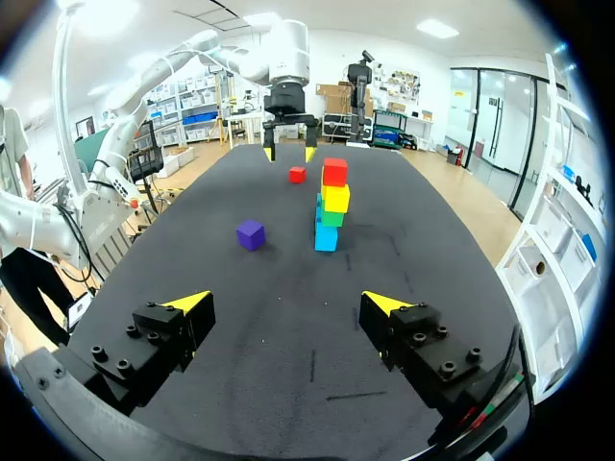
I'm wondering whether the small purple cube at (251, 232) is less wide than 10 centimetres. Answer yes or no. yes
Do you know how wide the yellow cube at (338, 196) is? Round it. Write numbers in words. three centimetres
